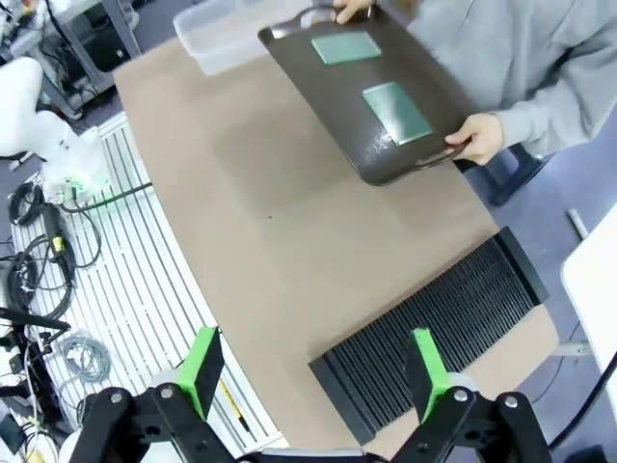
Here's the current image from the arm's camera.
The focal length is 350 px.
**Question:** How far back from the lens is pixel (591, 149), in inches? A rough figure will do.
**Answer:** 68 inches

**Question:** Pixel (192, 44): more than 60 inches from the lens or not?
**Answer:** no

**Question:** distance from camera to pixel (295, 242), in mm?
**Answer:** 657 millimeters

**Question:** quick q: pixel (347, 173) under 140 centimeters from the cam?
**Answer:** yes

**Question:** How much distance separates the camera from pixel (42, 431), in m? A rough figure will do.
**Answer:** 0.60 meters

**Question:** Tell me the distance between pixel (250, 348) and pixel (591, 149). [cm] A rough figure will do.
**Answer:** 247 centimeters

